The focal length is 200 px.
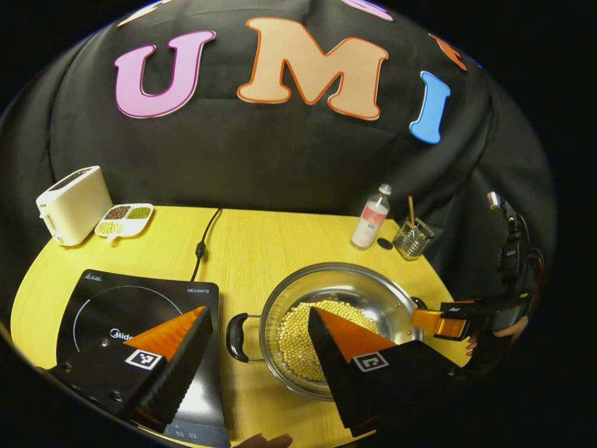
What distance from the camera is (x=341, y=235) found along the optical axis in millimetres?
535

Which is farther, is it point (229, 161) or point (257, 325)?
point (229, 161)

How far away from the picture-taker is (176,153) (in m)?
0.392

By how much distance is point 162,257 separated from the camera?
33.4 centimetres

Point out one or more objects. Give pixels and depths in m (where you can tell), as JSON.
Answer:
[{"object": "steel pot", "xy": [342, 284], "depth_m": 0.335}, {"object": "black induction cooktop", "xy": [130, 305], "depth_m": 0.177}, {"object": "white toaster", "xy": [73, 203]}, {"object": "divided dish", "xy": [125, 219], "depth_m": 0.377}]

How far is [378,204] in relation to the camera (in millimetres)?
420

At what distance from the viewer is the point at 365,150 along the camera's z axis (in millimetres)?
476

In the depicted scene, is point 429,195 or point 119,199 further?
point 429,195

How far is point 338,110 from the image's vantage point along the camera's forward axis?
0.391 metres

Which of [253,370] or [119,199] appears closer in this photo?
[253,370]

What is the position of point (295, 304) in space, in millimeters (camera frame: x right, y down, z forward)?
(-1, 145, 294)

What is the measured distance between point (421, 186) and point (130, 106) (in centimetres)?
88.4

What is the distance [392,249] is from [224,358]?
1.636 ft

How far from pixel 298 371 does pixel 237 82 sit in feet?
1.945

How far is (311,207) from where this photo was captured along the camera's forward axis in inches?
23.05

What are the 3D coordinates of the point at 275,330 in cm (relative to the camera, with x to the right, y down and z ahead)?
(-2.5, 16.5, 23.7)

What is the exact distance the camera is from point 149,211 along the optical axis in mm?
434

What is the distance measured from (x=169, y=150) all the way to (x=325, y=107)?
395 mm
